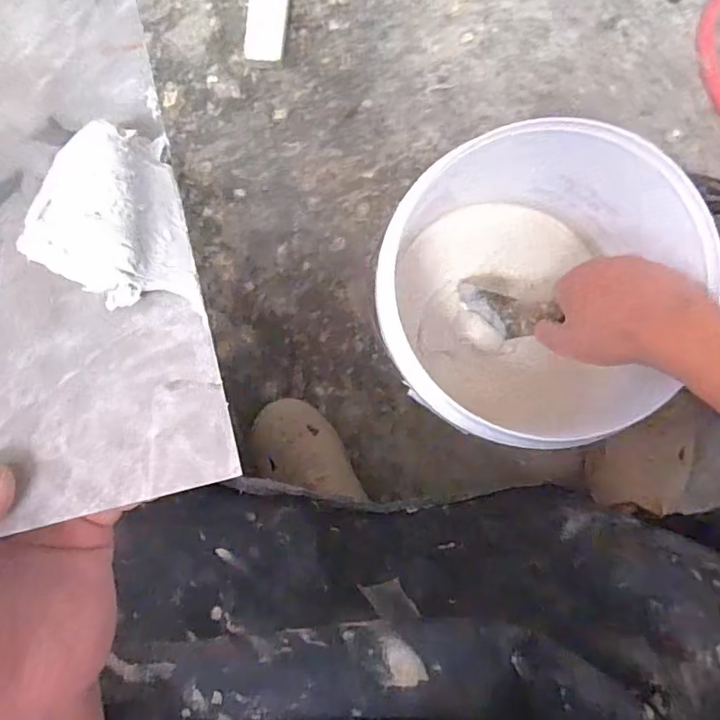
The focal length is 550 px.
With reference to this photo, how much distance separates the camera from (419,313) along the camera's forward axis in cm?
60.5

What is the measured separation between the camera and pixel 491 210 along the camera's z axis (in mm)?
601

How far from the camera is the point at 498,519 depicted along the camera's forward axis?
53.0 centimetres

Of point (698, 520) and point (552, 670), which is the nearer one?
point (552, 670)

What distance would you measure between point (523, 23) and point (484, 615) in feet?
2.355

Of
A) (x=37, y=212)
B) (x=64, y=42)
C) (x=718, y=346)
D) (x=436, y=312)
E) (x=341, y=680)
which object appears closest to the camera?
(x=37, y=212)

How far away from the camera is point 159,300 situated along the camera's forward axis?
8.36 inches

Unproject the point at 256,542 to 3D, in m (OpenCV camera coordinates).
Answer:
(-0.081, 0.138, 0.401)

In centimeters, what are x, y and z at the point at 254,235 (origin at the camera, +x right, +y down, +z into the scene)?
(-14.6, -16.5, 71.9)

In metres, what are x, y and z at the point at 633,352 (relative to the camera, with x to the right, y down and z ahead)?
(0.203, -0.004, 0.438)

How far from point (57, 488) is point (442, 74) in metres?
0.714

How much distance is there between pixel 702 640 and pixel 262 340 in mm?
529

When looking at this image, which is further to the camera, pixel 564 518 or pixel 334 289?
pixel 334 289

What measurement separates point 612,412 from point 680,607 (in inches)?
7.94

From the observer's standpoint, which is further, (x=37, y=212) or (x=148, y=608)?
(x=148, y=608)

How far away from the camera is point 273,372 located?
2.314ft

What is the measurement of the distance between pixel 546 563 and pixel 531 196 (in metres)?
0.354

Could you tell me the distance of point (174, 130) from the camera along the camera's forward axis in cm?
73.4

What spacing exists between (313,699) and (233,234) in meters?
0.581

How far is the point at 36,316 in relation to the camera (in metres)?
0.202

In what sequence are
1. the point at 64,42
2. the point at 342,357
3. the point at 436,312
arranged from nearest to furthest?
the point at 64,42
the point at 436,312
the point at 342,357

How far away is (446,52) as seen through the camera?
2.398ft

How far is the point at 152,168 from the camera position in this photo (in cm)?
21.6
